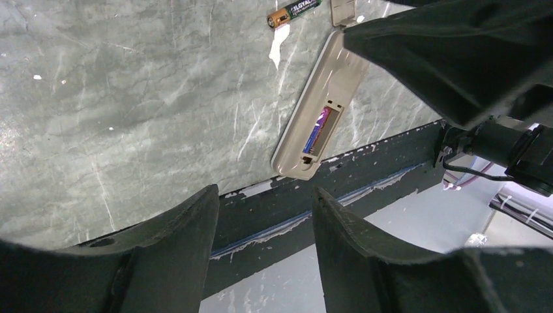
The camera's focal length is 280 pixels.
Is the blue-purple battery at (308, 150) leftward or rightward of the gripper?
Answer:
Looks like right.
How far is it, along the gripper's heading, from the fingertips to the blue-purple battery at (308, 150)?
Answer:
Estimated 8 centimetres.
